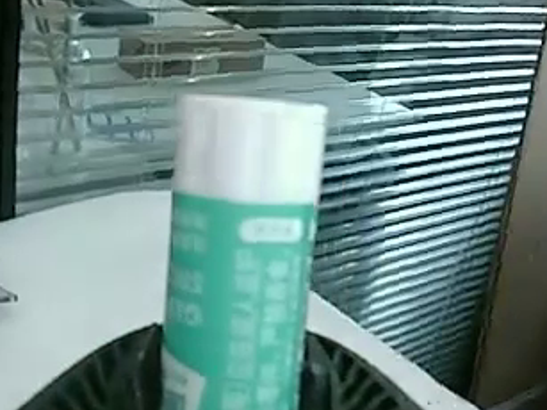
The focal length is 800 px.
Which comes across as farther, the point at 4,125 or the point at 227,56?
the point at 227,56

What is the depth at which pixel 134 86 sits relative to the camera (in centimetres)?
75.5

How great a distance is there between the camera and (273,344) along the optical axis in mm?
117

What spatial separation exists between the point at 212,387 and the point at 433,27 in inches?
34.38

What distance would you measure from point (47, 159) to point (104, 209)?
2.73 inches

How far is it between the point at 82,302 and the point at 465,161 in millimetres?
627

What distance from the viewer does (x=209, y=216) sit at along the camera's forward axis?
0.367 feet

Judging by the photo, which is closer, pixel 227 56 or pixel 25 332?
pixel 25 332

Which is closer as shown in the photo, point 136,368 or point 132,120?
point 136,368

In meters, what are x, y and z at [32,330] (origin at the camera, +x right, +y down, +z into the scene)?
(-0.166, 0.087, 0.552)

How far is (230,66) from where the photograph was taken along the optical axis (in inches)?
31.78

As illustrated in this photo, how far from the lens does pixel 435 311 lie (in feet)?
3.695

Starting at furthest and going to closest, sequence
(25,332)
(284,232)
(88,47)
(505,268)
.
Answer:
(505,268), (88,47), (25,332), (284,232)

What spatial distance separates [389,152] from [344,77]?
12.6cm

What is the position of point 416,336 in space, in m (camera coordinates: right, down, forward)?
(0.200, 0.184, 1.121)

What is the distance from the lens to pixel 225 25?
78.5cm

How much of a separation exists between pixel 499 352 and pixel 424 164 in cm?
24.7

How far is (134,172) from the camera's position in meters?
0.789

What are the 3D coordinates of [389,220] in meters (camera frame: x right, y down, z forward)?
(0.146, 0.019, 1.008)

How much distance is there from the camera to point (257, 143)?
0.109 metres

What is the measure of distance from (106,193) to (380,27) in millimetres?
354

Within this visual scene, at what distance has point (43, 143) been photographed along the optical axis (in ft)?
2.369

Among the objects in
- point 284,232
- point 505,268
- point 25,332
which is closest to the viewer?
point 284,232
